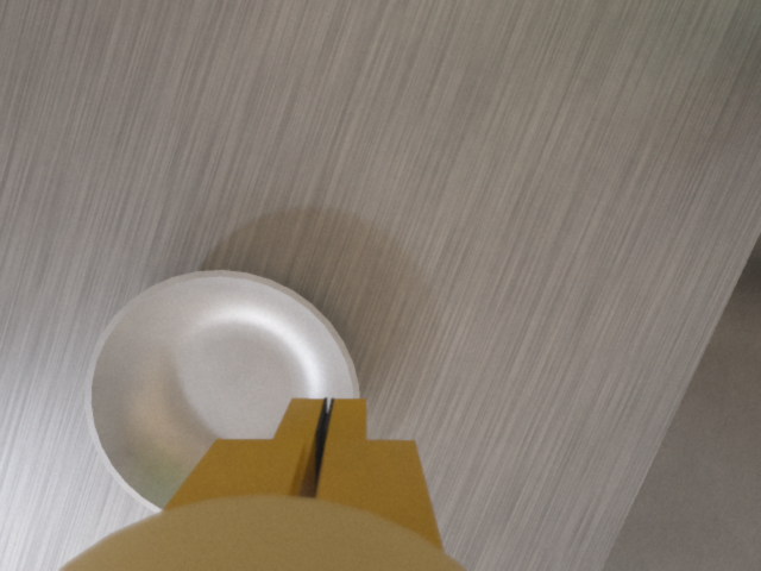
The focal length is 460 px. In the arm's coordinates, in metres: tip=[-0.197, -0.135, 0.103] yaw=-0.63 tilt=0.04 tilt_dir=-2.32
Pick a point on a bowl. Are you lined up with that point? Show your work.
Bowl: at (205, 374)
Going straight down, the gripper lands at: (341, 364)
Gap right in the picture ≈ -0.070 m
Gap up in the picture ≈ -0.011 m
Picture right, in the arm's axes = (cos(yaw), sin(yaw)) = (cos(-0.63), sin(-0.63)) = (0.808, -0.589)
Picture up, in the arm's axes = (-sin(yaw), cos(yaw)) = (0.589, 0.808)
Move = gap right × picture right + gap up × picture up = -0.070 × (0.808, -0.589) + (-0.011) × (0.589, 0.808) = (-0.063, 0.032) m
New position = tip + move = (-0.197, -0.135) + (-0.063, 0.032) = (-0.260, -0.103) m
Length of the move = √((-0.063)² + 0.032²) = 0.071 m
Lined up (within 0.02 m)? 0.071 ≥ 0.02, so no
